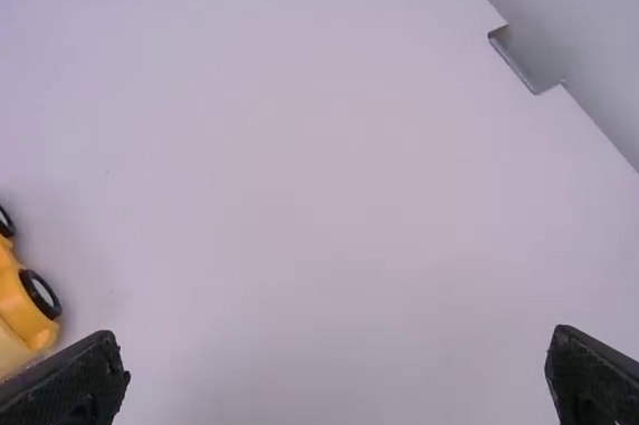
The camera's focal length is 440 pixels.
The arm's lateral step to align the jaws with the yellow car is 134 mm to the left.
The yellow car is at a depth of 183 mm.
